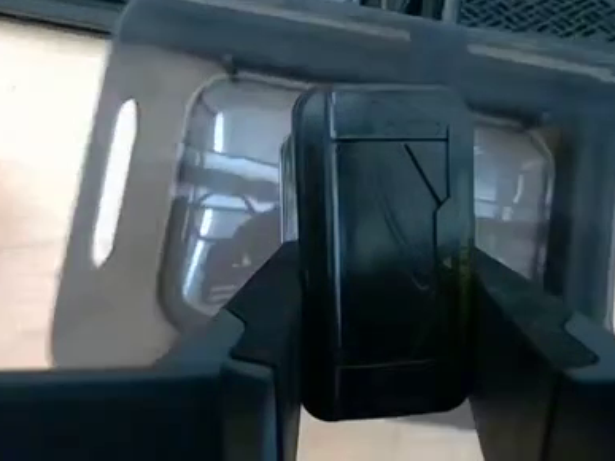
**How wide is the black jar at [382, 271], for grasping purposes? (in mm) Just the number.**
30

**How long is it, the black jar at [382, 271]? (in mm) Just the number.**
55

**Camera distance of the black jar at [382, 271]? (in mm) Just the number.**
86

